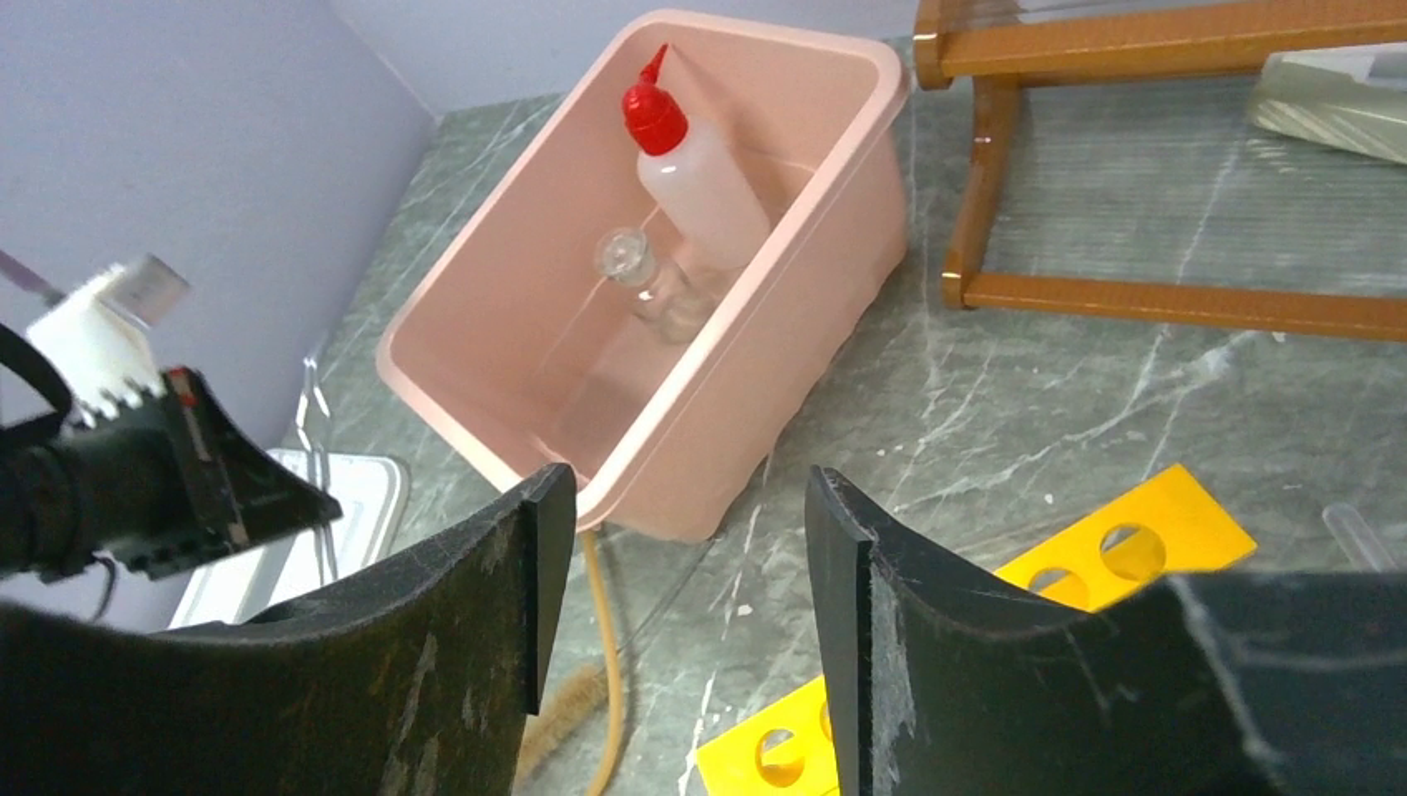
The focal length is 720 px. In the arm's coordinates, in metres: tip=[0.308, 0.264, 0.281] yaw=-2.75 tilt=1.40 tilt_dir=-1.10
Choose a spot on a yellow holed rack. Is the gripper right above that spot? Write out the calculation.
Yellow holed rack: pixel (1160, 531)
Going straight down, the gripper lands at: (931, 668)
Gap right in the image ~ 0.105 m
Gap up in the image ~ 0.029 m
Image right, in the arm's axes = (cos(yaw), sin(yaw)) = (cos(-2.75), sin(-2.75)) = (-0.924, -0.382)
Image up, in the arm's axes = (-sin(yaw), cos(yaw)) = (0.382, -0.924)
Move = gap right * image right + gap up * image up = 0.105 * (-0.924, -0.382) + 0.029 * (0.382, -0.924) = (-0.086, -0.067) m
Target = tip + move = (0.308, 0.264) + (-0.086, -0.067) = (0.222, 0.197) m
Length of the move = sqrt((-0.086)**2 + (-0.067)**2) = 0.109 m
Lined up (within 0.02 m)? 0.109 >= 0.02, so no
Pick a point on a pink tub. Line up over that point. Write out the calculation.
Pink tub: pixel (520, 357)
Going straight down, the gripper lands at: (931, 668)
Gap right in the image ~ -0.239 m
Gap up in the image ~ 0.210 m
Image right, in the arm's axes = (cos(yaw), sin(yaw)) = (cos(-2.75), sin(-2.75)) = (-0.924, -0.382)
Image up, in the arm's axes = (-sin(yaw), cos(yaw)) = (0.382, -0.924)
Move = gap right * image right + gap up * image up = -0.239 * (-0.924, -0.382) + 0.210 * (0.382, -0.924) = (0.301, -0.103) m
Target = tip + move = (0.308, 0.264) + (0.301, -0.103) = (0.609, 0.161) m
Length of the move = sqrt(0.301**2 + (-0.103)**2) = 0.318 m
Already lined up (within 0.02 m)? 0.318 >= 0.02, so no
